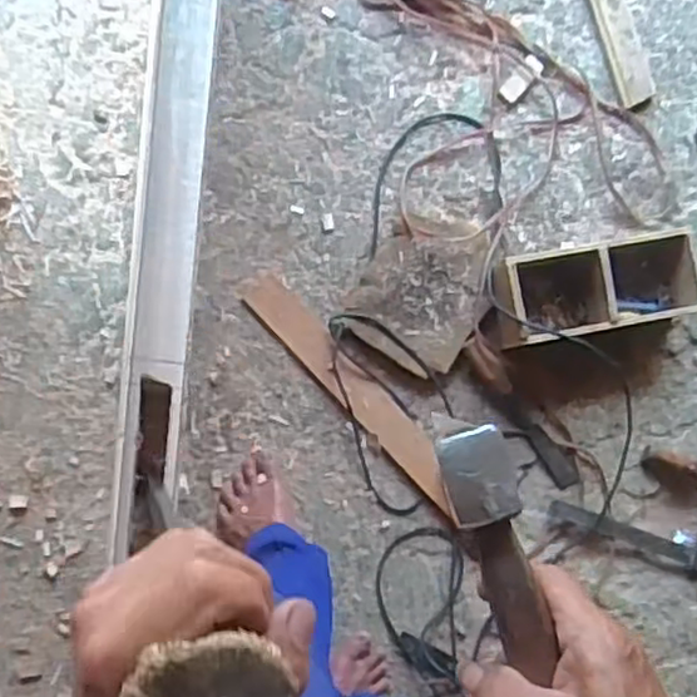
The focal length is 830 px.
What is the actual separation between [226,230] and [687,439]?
79.4 centimetres

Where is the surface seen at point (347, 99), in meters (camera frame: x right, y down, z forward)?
(0.002, -0.357, 1.285)

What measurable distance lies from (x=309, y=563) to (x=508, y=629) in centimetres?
71.4

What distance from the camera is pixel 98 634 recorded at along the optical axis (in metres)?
0.29

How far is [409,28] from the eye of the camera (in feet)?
4.29

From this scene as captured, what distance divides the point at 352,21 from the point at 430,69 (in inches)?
5.19

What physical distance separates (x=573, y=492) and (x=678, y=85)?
0.66 m

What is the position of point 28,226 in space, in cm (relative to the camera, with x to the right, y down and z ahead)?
(-44.0, -16.0, 119.7)

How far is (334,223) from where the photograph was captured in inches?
49.83

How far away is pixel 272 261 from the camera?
4.114 feet

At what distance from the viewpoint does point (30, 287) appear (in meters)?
1.19

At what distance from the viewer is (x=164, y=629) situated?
0.940 feet

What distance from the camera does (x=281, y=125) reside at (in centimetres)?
126.7

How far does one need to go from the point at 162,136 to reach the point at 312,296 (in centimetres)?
75.0

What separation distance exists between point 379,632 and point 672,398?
596 millimetres

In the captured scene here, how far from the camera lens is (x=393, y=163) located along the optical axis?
1286 mm

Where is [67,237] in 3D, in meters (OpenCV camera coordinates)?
(-0.393, -0.147, 1.211)

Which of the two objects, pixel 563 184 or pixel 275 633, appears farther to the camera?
pixel 563 184

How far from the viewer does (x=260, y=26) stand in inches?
50.02
